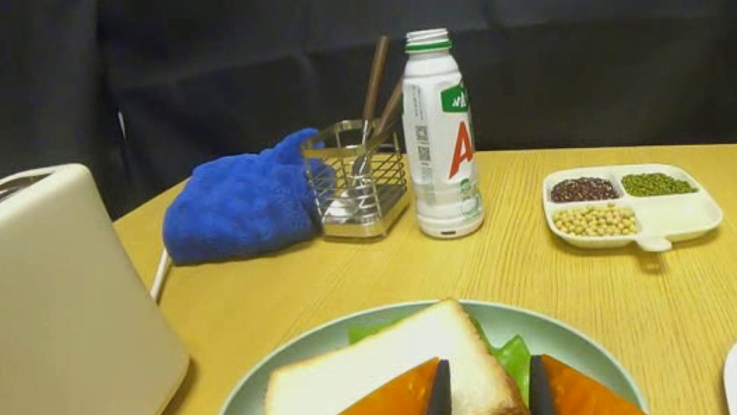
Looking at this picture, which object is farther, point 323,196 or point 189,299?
point 323,196

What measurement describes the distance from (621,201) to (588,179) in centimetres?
7.4

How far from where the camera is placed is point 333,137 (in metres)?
0.490

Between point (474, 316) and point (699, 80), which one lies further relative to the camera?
point (699, 80)

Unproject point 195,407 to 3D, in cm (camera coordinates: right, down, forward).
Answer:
(-12.2, 14.5, 25.7)

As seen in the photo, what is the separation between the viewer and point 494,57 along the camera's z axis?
1.900 feet

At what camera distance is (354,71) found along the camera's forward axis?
0.684 m

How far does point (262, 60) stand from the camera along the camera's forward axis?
2.449 feet

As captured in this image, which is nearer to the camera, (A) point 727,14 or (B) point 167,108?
(A) point 727,14

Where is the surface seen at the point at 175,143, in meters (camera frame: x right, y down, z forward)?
(-0.429, -0.148, 0.930)

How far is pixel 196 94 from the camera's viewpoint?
842 millimetres

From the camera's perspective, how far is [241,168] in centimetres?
51.8

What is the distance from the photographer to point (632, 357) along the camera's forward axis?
0.228 metres

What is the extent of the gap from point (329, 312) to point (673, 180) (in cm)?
37.6

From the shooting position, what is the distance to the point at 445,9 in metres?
0.578

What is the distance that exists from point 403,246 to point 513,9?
1.293ft

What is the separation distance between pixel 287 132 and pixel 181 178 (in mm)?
347
